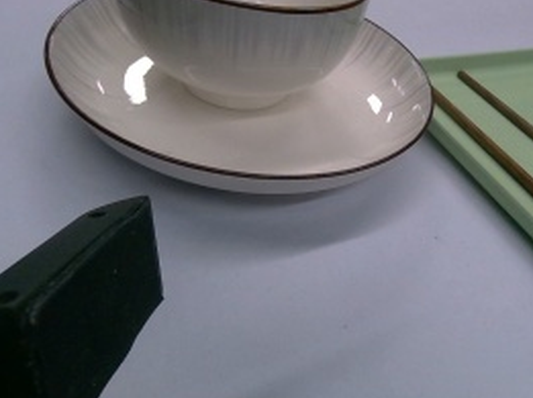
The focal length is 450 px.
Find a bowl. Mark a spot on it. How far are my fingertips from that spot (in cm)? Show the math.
Where the fingertips would meet: pixel (370, 212), depth: about 11.2 cm
Bowl: pixel (239, 15), depth: about 15.7 cm
Ahead = object depth - fingertip depth = 15.7 - 11.2 = 4.5 cm
Right of the fingertips: about -4.2 cm
Down from the fingertips: about -6.9 cm
Straight-line distance = sqrt(ahead^2 + right^2 + down^2) = sqrt(4.5^2 + (-4.2)^2 + (-6.9)^2) = 9.2 cm
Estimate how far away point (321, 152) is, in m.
0.217
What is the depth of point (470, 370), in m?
0.161
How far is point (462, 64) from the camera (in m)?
0.314
